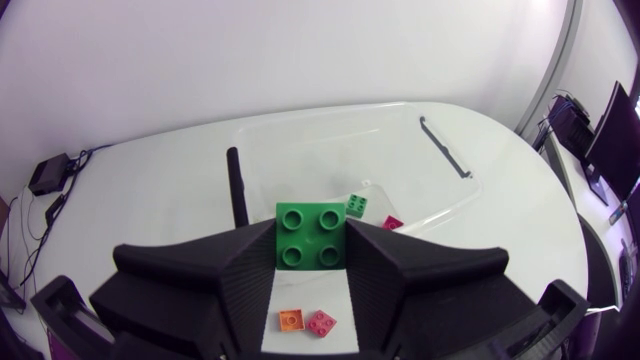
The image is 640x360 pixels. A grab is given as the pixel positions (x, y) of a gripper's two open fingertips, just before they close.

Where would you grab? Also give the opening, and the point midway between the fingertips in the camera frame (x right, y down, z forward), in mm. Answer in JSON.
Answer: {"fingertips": [[315, 341], [329, 307]], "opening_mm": 58, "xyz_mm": [17, 229, 262]}

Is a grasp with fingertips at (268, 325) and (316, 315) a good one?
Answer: No

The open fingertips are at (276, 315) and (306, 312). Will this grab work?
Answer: Yes

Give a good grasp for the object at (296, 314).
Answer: [[289, 296], [296, 344]]

